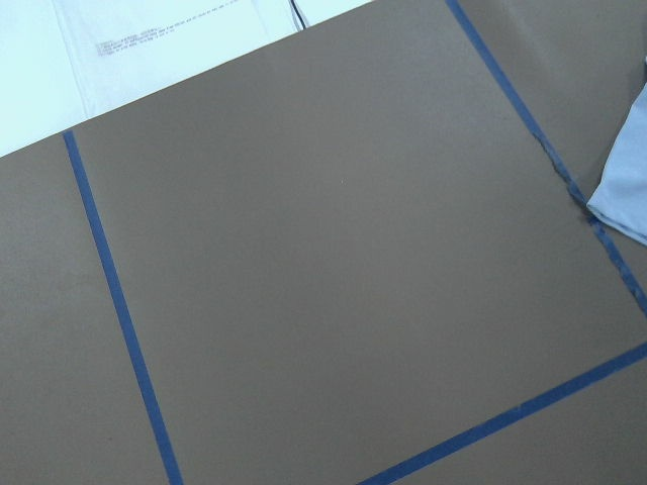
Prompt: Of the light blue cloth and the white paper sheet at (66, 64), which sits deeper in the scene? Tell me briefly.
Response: Looks like the white paper sheet.

